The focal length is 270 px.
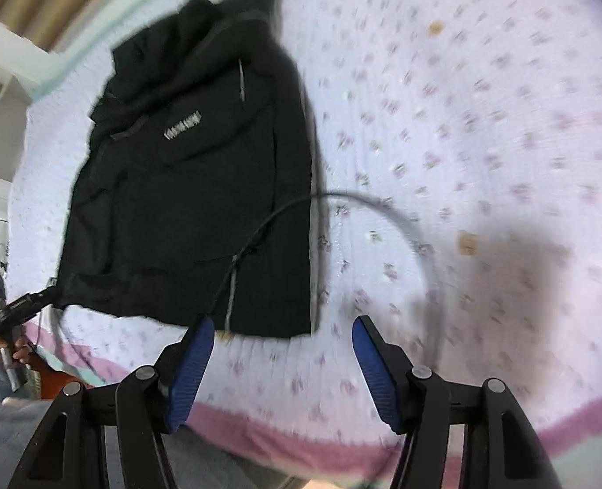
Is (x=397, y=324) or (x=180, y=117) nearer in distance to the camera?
(x=397, y=324)

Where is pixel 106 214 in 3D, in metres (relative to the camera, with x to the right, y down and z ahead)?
(-0.331, -0.054, 0.379)

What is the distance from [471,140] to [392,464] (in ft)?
0.984

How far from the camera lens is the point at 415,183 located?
21.8 cm

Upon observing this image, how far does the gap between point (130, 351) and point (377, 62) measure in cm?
47.5

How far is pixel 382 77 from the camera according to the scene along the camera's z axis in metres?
0.251

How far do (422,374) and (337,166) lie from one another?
0.210 meters

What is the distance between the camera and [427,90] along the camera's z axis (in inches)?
8.78

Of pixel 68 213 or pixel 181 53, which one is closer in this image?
pixel 181 53

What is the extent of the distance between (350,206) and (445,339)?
0.140 metres

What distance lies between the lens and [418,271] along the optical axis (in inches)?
8.05

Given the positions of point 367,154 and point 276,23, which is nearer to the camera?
point 367,154

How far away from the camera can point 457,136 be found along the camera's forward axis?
0.684 feet

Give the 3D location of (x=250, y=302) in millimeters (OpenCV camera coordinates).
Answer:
(-45, 52, 239)

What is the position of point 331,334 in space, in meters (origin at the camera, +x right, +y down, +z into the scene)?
(0.026, 0.075, 0.218)

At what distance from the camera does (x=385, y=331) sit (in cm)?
20.3

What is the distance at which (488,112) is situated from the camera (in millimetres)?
192

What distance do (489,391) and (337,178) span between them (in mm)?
217

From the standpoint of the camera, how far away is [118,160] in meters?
0.408

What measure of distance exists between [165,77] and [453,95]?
41.1 centimetres

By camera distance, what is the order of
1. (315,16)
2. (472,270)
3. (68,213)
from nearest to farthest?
(472,270) < (315,16) < (68,213)

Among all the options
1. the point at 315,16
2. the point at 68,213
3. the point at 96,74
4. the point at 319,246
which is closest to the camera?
the point at 319,246

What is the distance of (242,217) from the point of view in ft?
0.858
